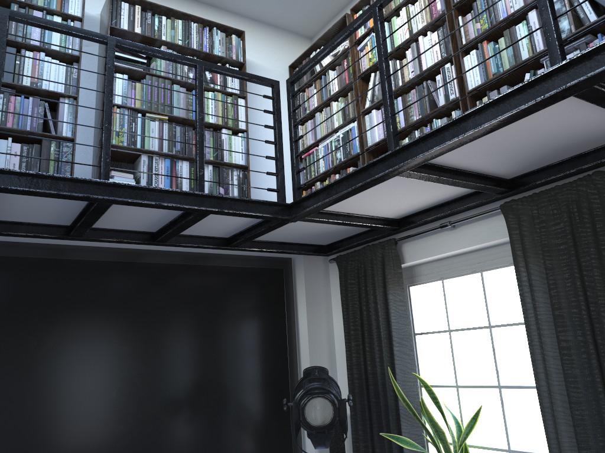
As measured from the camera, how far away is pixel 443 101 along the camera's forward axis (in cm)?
310

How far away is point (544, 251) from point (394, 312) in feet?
3.79

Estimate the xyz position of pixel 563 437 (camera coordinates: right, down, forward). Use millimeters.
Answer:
(1218, 1084, 2444)

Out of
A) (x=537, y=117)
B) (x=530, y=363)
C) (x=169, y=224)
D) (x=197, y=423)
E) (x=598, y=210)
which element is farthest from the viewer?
(x=197, y=423)

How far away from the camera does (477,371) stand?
10.5 feet

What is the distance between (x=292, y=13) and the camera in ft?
15.1

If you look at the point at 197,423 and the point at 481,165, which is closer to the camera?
the point at 481,165

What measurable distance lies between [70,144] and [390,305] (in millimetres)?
2286

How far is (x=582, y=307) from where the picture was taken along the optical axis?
2428 mm

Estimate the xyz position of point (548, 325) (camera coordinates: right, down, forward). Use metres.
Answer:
(1.21, 0.59, 2.58)

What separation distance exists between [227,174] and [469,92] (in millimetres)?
1739

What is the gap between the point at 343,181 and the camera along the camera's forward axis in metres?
2.75

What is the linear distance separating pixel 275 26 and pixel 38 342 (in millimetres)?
3219

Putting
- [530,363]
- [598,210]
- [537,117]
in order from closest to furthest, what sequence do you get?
[537,117] → [598,210] → [530,363]

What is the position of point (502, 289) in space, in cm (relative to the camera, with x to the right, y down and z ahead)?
(119, 50, 311)

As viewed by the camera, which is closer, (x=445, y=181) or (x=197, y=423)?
(x=445, y=181)

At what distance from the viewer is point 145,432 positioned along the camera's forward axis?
11.0ft

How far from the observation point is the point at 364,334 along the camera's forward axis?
375 cm

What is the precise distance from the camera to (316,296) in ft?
13.8

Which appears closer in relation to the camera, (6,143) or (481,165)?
(481,165)

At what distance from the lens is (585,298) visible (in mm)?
2440

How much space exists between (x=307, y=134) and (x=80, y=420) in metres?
2.62

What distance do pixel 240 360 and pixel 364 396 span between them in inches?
36.5
